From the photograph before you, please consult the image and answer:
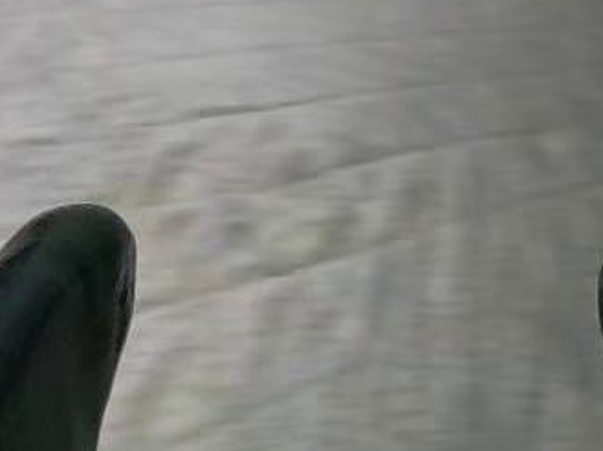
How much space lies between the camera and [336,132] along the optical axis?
0.716 m

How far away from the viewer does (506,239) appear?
664 millimetres

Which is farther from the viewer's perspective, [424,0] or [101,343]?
[424,0]

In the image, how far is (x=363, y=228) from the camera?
625 mm

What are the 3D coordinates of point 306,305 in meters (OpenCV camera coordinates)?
(0.004, 0.058, 0.549)

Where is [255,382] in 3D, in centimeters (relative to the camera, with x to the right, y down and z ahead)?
(-2.9, 10.2, 49.0)

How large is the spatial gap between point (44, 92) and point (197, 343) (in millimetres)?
292

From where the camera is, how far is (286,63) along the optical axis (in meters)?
0.788

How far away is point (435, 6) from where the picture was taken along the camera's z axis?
988 mm

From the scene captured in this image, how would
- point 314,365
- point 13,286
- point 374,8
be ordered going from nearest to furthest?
point 13,286 < point 314,365 < point 374,8

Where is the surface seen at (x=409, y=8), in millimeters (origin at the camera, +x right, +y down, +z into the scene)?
(142, -284, 962)

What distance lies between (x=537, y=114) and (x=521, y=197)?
0.174 metres

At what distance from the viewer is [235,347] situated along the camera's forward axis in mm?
506

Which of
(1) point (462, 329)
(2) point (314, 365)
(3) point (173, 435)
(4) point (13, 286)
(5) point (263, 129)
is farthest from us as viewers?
(5) point (263, 129)

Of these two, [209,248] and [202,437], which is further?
[209,248]

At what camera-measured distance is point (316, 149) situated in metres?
0.689

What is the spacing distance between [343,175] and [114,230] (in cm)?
57.9

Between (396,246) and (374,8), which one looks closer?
(396,246)

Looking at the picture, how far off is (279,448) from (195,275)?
0.145m

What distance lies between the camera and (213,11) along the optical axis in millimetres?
828

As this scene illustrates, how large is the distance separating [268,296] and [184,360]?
0.085 m

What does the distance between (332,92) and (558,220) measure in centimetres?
25.9

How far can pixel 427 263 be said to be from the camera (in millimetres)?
615
